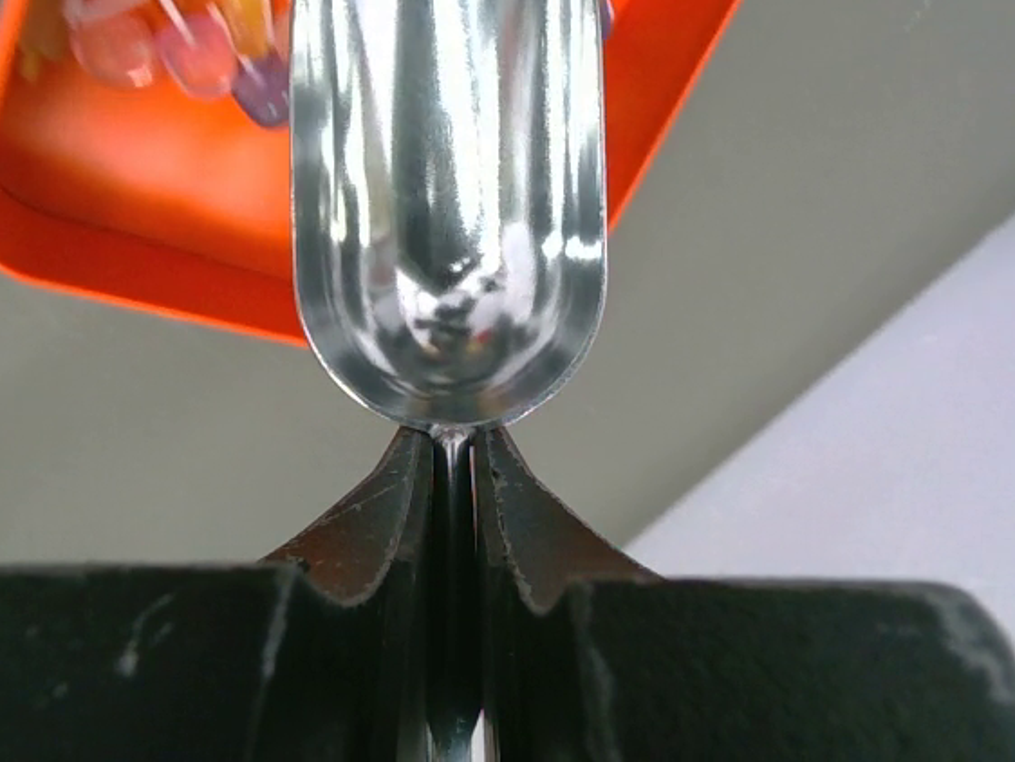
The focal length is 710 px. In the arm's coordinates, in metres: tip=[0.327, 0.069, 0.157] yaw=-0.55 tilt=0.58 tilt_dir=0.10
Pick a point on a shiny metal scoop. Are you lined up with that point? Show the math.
Shiny metal scoop: at (450, 156)
Where the gripper would land: (284, 212)
Error right in the image ≈ 0.002 m
Error up in the image ≈ 0.055 m
Image right, in the arm's axes = (cos(yaw), sin(yaw)) = (cos(-0.55), sin(-0.55)) = (0.853, -0.523)
Image up, in the arm's axes = (-sin(yaw), cos(yaw)) = (0.523, 0.853)
Move = error right × image right + error up × image up = 0.002 × (0.853, -0.523) + 0.055 × (0.523, 0.853) = (0.030, 0.046) m
Target = tip + move = (0.327, 0.069) + (0.030, 0.046) = (0.357, 0.115) m
Distance to move = √(0.030² + 0.046²) = 0.055 m
Lined up (within 0.02 m)? 0.055 ≥ 0.02, so no
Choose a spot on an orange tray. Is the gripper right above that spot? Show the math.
Orange tray: at (138, 201)
Where the gripper would land: (284, 212)
Error right in the image ≈ -0.047 m
Error up in the image ≈ 0.011 m
Image right, in the arm's axes = (cos(yaw), sin(yaw)) = (cos(-0.55), sin(-0.55)) = (0.853, -0.523)
Image up, in the arm's axes = (-sin(yaw), cos(yaw)) = (0.523, 0.853)
Move = error right × image right + error up × image up = -0.047 × (0.853, -0.523) + 0.011 × (0.523, 0.853) = (-0.034, 0.034) m
Target = tip + move = (0.327, 0.069) + (-0.034, 0.034) = (0.293, 0.103) m
Distance to move = √((-0.034)² + 0.034²) = 0.048 m
Lined up (within 0.02 m)? 0.048 ≥ 0.02, so no
